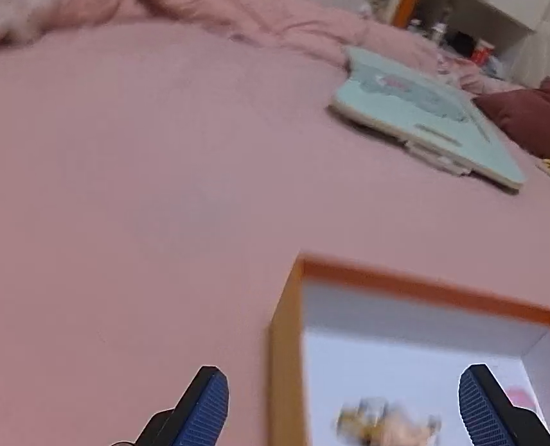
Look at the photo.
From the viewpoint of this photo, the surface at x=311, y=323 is 26.5 cm away.
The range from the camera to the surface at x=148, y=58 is 66.1 cm.
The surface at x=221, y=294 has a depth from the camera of 28.1 cm.
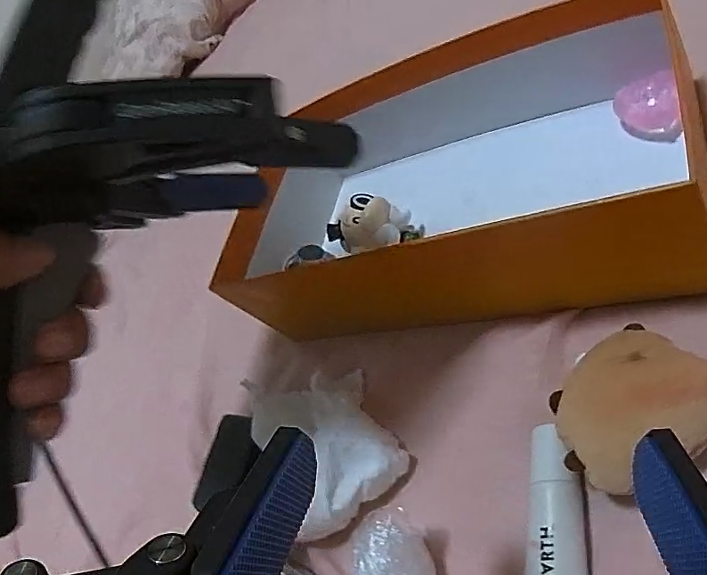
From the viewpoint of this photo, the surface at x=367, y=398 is 26.2 cm away.
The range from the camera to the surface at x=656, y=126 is 21.7 cm.
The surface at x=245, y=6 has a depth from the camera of 100.5 cm.
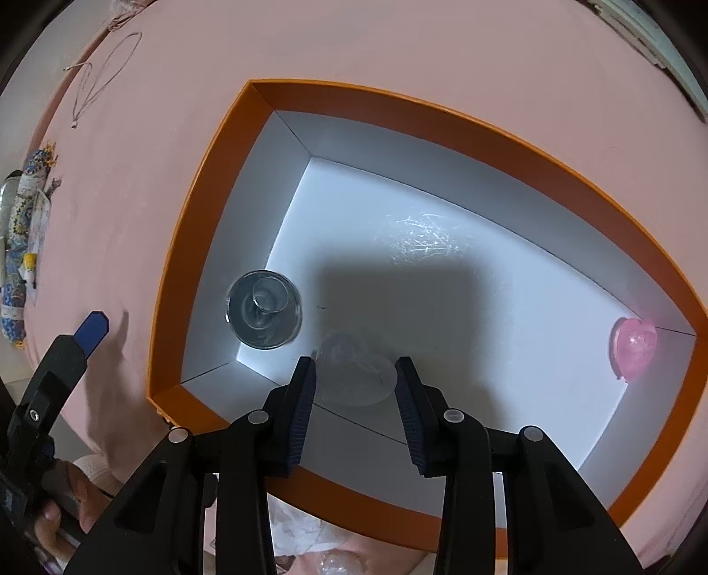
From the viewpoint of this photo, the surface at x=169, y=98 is 14.6 cm away.
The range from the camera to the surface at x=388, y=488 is 9.7 cm.
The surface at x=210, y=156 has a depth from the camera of 6.6 cm.
